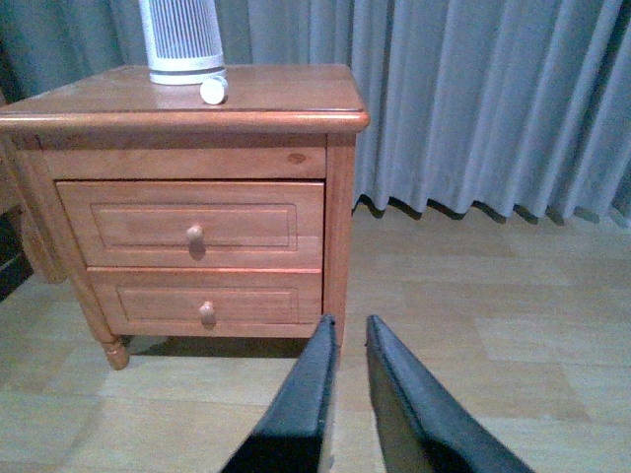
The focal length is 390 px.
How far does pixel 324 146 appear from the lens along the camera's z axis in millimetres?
511

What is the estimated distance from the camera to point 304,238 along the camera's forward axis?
23.44 inches

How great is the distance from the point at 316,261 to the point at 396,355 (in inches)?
21.06

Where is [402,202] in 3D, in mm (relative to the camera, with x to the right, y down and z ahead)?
(302, -134, 1364)

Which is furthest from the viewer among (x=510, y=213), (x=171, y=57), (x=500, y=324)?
(x=510, y=213)

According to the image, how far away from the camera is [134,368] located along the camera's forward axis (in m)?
0.775

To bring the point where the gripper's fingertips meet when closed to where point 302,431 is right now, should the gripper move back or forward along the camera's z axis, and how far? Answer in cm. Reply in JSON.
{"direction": "back", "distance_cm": 3.8}

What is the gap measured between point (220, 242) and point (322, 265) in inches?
6.40

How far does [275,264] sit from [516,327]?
1.929ft

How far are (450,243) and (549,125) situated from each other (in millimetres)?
442

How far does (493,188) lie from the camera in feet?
4.124

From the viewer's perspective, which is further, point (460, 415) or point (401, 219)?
point (401, 219)

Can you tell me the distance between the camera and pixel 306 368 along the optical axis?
7.7cm

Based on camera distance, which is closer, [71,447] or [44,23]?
[71,447]

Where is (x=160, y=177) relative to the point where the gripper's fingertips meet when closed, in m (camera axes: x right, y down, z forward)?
(-0.225, -0.111, 0.446)

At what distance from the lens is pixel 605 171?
1.182 m

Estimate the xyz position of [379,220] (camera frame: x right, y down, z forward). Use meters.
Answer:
(0.204, -0.068, 1.271)

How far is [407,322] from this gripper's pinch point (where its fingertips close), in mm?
827

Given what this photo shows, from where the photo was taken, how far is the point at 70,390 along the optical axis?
73.2 centimetres

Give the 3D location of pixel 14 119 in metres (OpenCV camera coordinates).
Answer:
(-0.379, -0.153, 0.488)

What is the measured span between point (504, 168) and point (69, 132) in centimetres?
114.8

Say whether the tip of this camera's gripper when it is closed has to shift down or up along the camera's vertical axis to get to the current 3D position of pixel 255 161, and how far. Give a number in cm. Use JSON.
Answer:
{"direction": "up", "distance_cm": 13.0}

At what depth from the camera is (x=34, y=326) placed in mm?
871

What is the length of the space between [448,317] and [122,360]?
69.7 cm

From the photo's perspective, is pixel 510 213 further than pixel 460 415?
Yes

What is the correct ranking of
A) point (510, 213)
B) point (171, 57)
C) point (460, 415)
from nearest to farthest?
point (460, 415), point (171, 57), point (510, 213)

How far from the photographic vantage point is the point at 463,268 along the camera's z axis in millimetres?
1047
